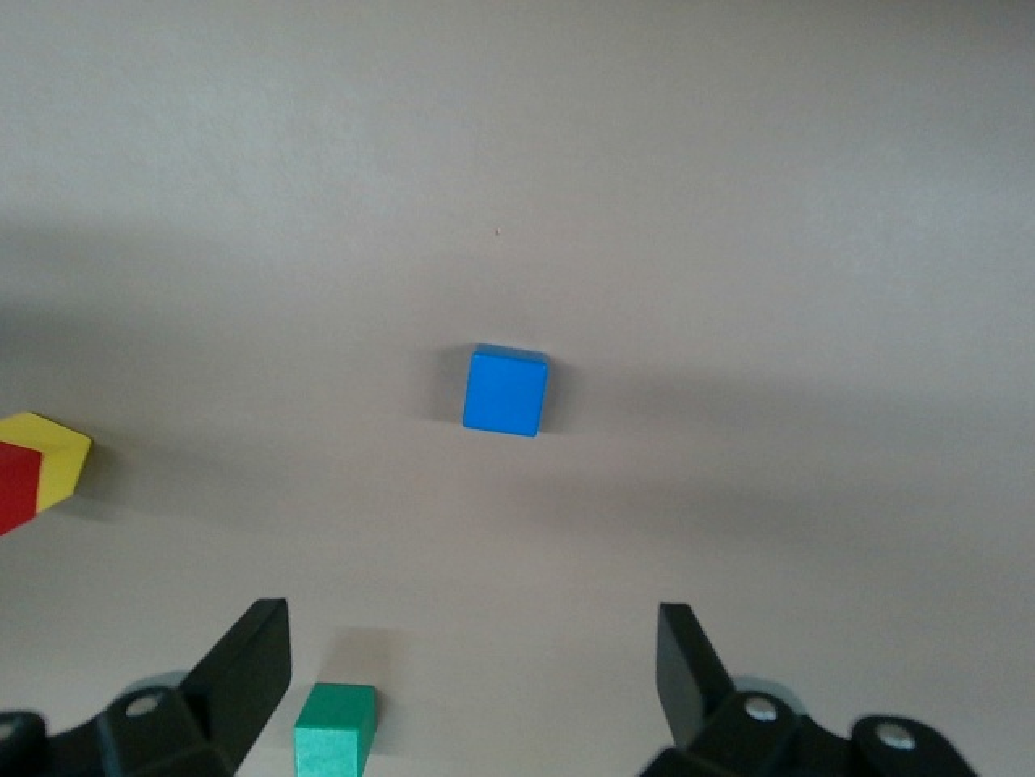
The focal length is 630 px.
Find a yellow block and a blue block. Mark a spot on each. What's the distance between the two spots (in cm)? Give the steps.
Yellow block: at (62, 445), depth ≈ 43.1 cm
Blue block: at (508, 376), depth ≈ 39.9 cm
Gap in the image plane ≈ 31.5 cm
Depth gap = 43.1 - 39.9 = 3.2 cm
Total distance = sqrt(gap in the image plane^2 + depth gap^2) = sqrt(31.5^2 + 3.2^2) = 31.7 cm
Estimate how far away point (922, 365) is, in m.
0.451
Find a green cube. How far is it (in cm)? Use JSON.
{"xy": [335, 724], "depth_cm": 46.3}
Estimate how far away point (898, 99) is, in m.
0.412
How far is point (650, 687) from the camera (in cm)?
50.6
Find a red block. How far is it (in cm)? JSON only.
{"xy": [20, 462], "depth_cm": 39.0}
